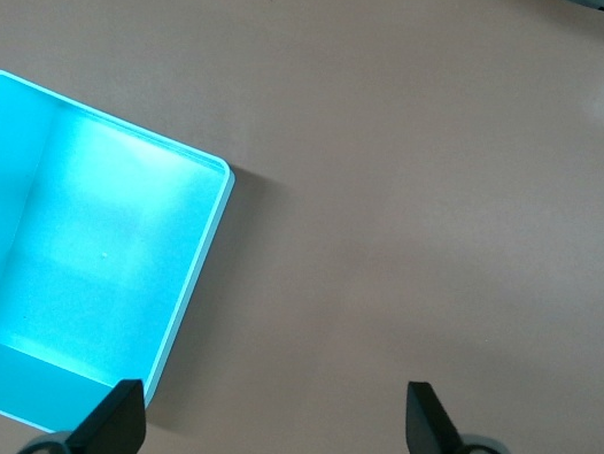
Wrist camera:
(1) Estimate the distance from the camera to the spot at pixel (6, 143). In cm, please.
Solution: 46.0 cm
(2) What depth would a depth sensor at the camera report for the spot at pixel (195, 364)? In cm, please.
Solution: 53.6 cm
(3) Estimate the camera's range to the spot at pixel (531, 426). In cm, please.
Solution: 53.8 cm
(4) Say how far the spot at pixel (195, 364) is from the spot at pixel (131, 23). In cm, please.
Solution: 40.3 cm
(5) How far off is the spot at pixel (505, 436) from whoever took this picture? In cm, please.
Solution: 54.0 cm
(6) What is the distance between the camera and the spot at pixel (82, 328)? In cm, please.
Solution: 53.4 cm
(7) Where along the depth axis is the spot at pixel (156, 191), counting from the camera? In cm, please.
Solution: 51.8 cm
